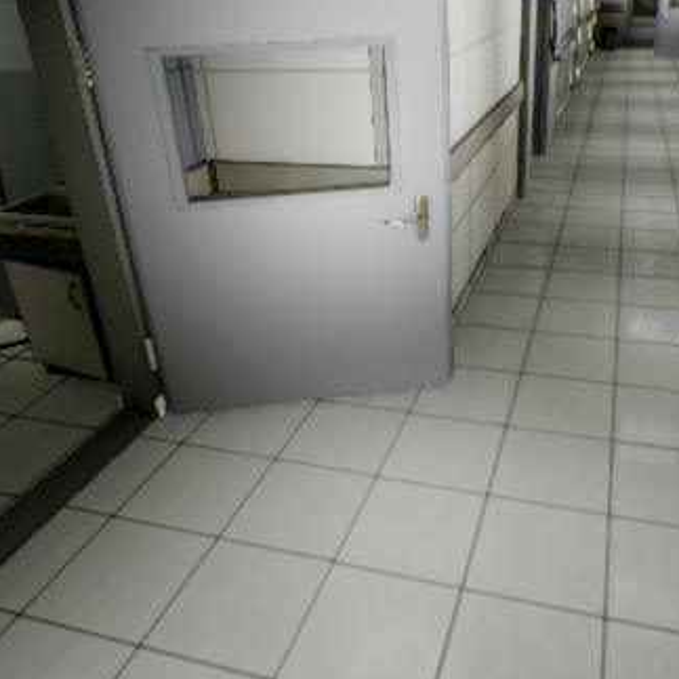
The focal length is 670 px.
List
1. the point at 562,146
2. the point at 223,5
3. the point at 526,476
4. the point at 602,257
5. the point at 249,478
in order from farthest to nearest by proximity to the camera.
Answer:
1. the point at 562,146
2. the point at 602,257
3. the point at 249,478
4. the point at 526,476
5. the point at 223,5

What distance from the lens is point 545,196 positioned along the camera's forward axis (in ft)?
21.0

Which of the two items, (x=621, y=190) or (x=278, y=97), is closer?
(x=278, y=97)

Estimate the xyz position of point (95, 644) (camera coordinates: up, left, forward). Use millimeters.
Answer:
(-1018, 801, 2465)

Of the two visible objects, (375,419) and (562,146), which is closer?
(375,419)

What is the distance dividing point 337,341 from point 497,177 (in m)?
2.59

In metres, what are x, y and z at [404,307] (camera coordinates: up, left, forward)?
(0.17, -0.34, 3.36)

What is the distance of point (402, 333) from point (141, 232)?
1.32 metres

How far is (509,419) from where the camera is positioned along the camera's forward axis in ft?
10.8

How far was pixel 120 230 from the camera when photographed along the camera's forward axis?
10.5 feet

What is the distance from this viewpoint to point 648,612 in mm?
2266

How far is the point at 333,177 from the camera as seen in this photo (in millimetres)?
3463

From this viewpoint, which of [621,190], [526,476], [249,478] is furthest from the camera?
[621,190]

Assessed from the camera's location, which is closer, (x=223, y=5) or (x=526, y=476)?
(x=223, y=5)

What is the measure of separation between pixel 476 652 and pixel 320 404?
1612mm

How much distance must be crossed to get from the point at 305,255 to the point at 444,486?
1.23 meters

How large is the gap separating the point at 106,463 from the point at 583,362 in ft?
8.24

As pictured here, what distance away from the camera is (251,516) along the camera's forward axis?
292cm

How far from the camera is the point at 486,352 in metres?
3.89

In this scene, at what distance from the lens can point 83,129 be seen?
2950 millimetres

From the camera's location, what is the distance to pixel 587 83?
1257 cm

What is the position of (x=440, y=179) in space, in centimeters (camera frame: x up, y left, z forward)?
(75, -48, 305)

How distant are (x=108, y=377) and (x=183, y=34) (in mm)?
1864
